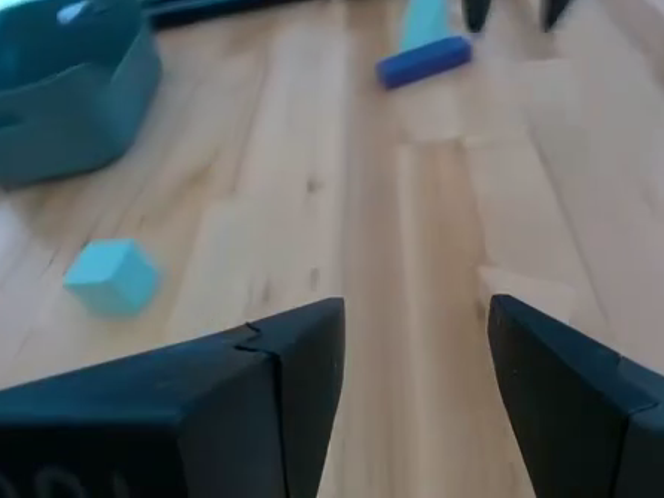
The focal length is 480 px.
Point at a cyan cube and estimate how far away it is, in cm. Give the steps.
Pixel: (113, 276)
Endpoints: (85, 249), (144, 308)
Apparent size = √((144 - 85)² + (308 - 249)²) = 83 px
True size ≈ 4.5 cm
Distance = focal length × true size / apparent size = 480 × 4.5 / 83 = 26.0 cm
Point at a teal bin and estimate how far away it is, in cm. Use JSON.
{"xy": [30, 102], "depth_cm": 31.8}
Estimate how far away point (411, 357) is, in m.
0.221
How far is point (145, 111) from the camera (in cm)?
41.8
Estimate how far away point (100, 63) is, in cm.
48.2
